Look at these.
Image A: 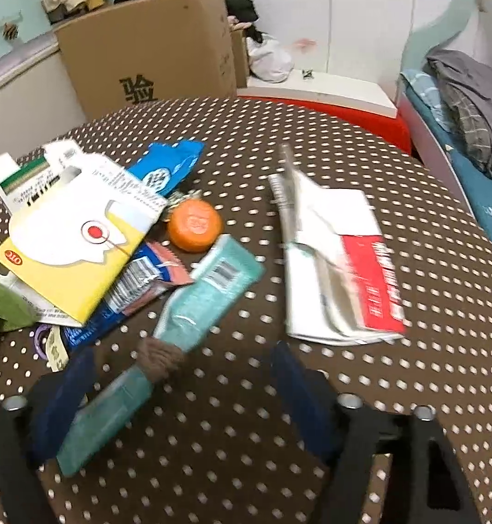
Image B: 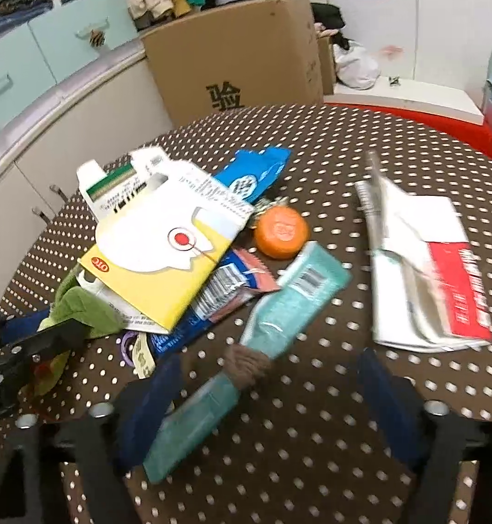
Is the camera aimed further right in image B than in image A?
No.
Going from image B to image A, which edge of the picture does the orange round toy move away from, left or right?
Right.
